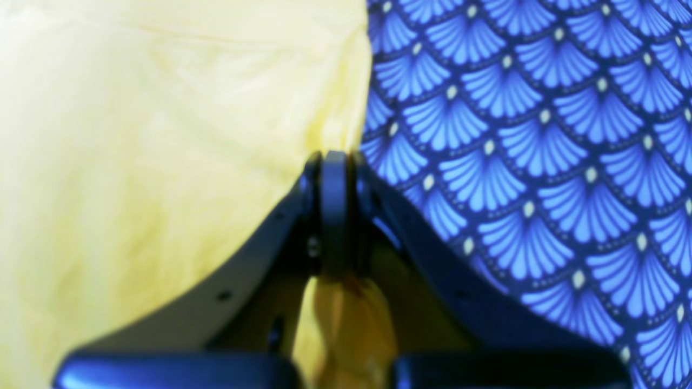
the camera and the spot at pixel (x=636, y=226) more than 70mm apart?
yes
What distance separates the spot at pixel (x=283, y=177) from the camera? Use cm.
about 12.5cm
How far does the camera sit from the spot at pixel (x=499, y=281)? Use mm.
about 106mm
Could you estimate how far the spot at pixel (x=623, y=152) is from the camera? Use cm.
about 11.2cm
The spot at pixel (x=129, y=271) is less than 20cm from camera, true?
yes
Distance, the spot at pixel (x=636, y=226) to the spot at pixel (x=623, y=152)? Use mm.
about 28mm
